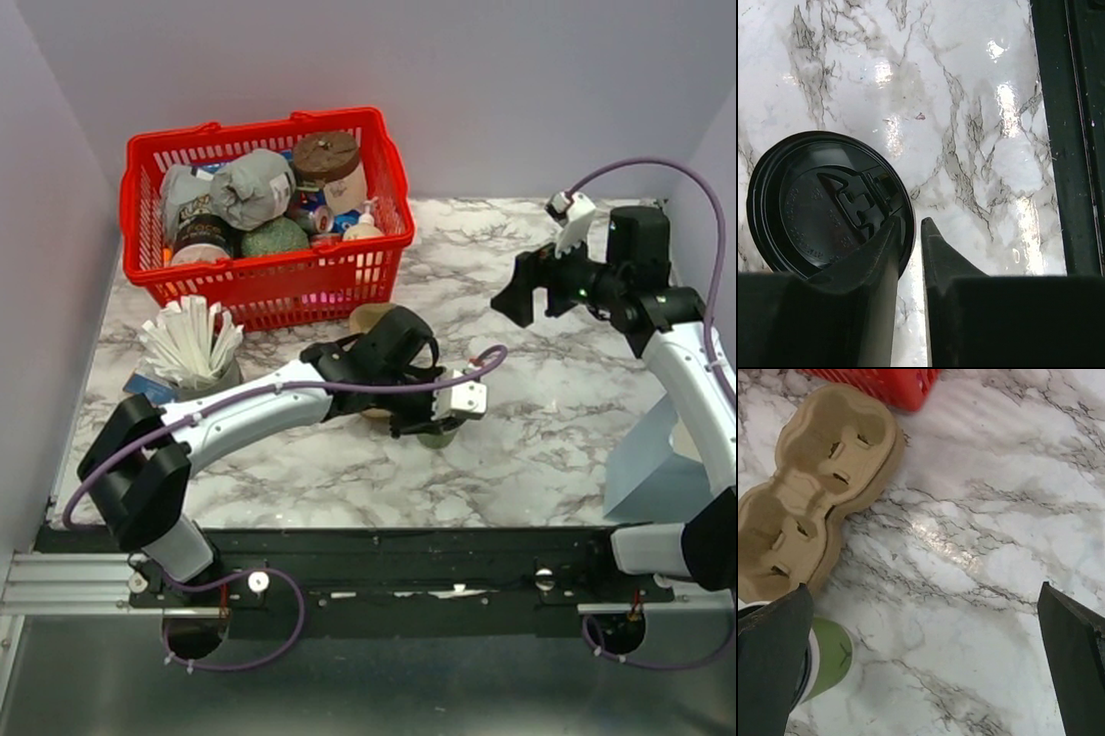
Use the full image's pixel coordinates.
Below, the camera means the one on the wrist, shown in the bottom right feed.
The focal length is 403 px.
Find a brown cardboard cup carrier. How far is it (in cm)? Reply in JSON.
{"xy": [810, 493], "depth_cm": 35.5}
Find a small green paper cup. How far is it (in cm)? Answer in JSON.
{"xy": [830, 656], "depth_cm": 32.0}
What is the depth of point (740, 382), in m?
0.48
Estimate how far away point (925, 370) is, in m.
0.39
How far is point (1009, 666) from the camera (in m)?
0.36
